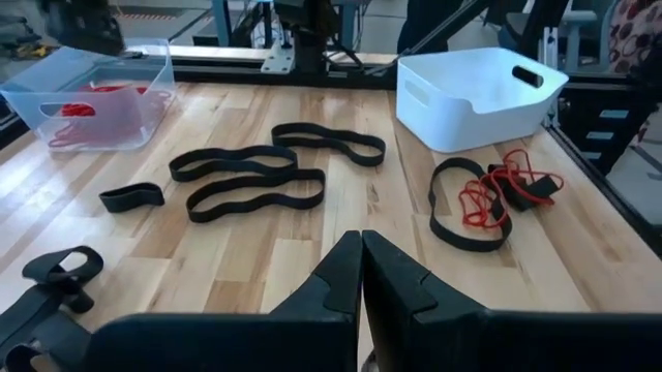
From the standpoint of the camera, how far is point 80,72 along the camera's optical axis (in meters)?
0.501

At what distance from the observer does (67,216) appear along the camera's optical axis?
12.94 inches

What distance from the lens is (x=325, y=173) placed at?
1.295ft

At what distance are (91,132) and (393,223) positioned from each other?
37.0 centimetres

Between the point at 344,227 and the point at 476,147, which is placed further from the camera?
the point at 476,147

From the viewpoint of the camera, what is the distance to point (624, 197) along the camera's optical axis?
0.372m

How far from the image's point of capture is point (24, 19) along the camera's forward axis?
3.294m

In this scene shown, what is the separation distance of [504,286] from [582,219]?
0.142m

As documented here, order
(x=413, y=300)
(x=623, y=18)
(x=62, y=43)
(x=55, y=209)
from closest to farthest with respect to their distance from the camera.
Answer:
(x=413, y=300), (x=62, y=43), (x=55, y=209), (x=623, y=18)

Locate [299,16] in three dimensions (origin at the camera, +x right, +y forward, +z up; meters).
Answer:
(-0.050, 0.498, 0.258)

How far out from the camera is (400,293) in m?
0.065

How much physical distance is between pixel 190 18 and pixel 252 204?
4319 mm

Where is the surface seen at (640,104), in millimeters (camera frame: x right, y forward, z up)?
(530, 571, 144)

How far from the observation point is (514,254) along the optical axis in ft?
1.011

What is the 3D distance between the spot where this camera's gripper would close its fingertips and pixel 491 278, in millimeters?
226

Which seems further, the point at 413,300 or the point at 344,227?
the point at 344,227

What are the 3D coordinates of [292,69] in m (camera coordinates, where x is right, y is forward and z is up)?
(-0.071, 0.578, 0.205)

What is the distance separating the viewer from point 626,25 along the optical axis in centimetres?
211.2

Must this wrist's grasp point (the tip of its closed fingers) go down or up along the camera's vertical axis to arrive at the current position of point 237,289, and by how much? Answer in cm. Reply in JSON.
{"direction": "down", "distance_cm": 6.4}

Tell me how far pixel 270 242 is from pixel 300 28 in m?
0.367

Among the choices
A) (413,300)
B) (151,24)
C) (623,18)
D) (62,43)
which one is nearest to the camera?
(413,300)

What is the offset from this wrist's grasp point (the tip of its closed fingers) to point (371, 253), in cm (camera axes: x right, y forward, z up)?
(0.0, -2.4, 0.2)

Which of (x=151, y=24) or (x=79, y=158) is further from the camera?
(x=151, y=24)

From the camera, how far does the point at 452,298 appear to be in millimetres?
63

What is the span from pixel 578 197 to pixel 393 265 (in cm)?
39.4

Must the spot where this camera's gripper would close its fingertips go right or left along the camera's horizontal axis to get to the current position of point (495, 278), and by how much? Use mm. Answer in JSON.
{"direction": "right", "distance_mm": 130}

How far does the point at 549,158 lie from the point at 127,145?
53.9 cm
